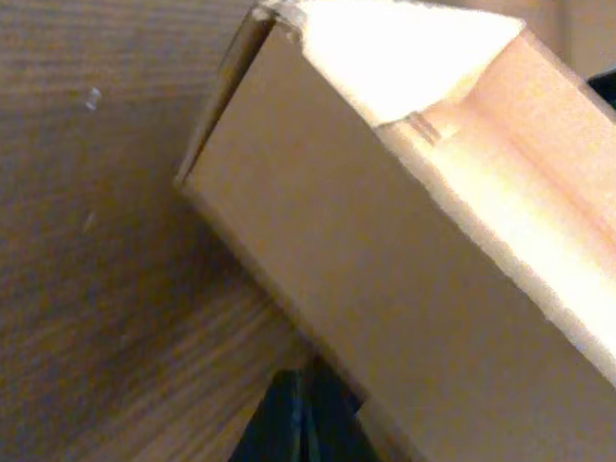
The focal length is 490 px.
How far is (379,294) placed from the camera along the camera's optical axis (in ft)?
0.26

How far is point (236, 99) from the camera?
0.258ft

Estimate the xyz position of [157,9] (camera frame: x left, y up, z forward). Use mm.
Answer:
(35, 51, 111)

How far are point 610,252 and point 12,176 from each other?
230 mm

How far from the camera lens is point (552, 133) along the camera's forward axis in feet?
0.65

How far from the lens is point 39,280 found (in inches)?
3.52

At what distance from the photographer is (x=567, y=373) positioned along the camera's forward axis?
0.235 feet

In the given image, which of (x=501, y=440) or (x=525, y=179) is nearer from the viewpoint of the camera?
(x=501, y=440)

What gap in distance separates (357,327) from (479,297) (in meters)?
0.02

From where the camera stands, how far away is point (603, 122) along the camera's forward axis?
193mm

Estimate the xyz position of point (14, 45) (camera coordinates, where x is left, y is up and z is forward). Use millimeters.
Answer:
(52, 33, 86)

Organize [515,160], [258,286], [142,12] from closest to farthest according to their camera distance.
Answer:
[142,12] < [258,286] < [515,160]

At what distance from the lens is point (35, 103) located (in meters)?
0.09

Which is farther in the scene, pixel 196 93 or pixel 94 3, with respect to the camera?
pixel 196 93

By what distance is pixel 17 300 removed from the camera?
0.283ft

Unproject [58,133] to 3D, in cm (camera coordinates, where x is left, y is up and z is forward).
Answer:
(4.8, 1.9, 9.2)

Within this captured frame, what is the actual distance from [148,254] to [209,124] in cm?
4.0

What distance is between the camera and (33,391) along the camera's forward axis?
0.291 ft

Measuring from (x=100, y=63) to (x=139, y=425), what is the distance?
0.256 feet

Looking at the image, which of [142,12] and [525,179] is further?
[525,179]

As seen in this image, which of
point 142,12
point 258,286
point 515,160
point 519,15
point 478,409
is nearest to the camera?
point 478,409

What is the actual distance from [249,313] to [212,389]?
2.3cm
